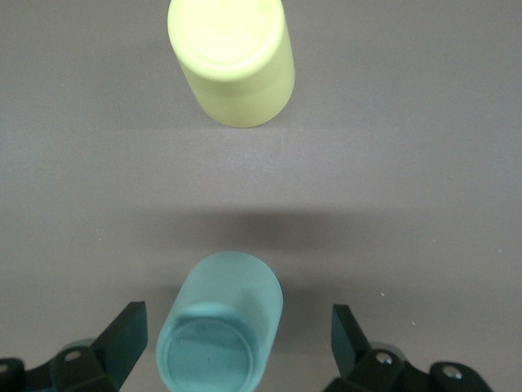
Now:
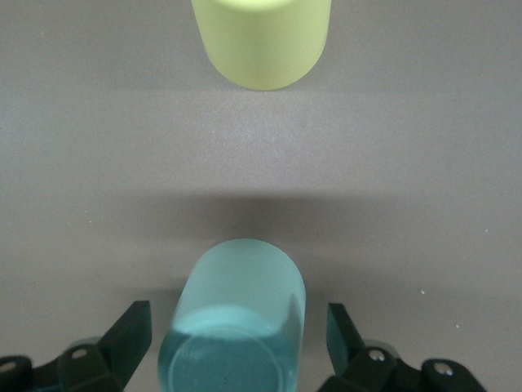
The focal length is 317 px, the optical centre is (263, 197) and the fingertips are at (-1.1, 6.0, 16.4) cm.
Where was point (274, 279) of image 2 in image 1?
[251, 283]
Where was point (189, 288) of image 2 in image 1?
[182, 292]
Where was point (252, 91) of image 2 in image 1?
[234, 128]
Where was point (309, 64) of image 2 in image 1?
[280, 106]
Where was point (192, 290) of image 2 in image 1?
[184, 293]
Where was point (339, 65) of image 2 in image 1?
[305, 106]
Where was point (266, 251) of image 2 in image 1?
[248, 261]
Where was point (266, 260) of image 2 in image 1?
[247, 269]
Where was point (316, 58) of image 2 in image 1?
[285, 101]
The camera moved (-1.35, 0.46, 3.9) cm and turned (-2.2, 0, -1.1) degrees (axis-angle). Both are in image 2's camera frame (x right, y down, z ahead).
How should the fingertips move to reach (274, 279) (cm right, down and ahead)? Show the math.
Match in image 1: (251, 283)
Lens distortion: small
Without the rotation = (251, 283) rotated by (2.2, 0, 1.1) degrees = (250, 270)
Disparity in x = 250 − 274 = -24 px
Pixels from centre = 250 − 263 = -13 px
Depth = (focal length × move right − pixels from centre × move ahead) ÷ disparity = (317 × (-1.35) − (-13) × 3.9) ÷ (-24) = (-427.95 − (-50.7)) ÷ (-24) = -377.25 ÷ (-24) = 15.7 cm
Right of the camera = (x − centre x) × depth ÷ focal length = (274 − 263) × 15.7 ÷ 317 = 0.5 cm
Down from the camera = (y − centre y) × depth ÷ focal length = (279 − 197) × 15.7 ÷ 317 = 4.1 cm
Offset = (right, down, depth) − fingertips = (0.5, 4.1, 15.7) − (-1.1, 6.0, 16.4) = (1.6, -1.9, -0.7) cm
Between the fingers? no
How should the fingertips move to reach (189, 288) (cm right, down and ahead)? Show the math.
Match in image 1: (182, 292)
Lens distortion: small, but the shift is too small to rely on once the turn is undone
Estimated depth ≈ 15.0 cm
Right of the camera = (x − centre x) × depth ÷ focal length = (189 − 263) × 15.0 ÷ 317 = -3.5 cm
Down from the camera = (y − centre y) × depth ÷ focal length = (288 − 197) × 15.0 ÷ 317 = 4.3 cm
Offset = (right, down, depth) − fingertips = (-3.5, 4.3, 15.0) − (-1.1, 6.0, 16.4) = (-2.4, -1.7, -1.4) cm
Between the fingers? no
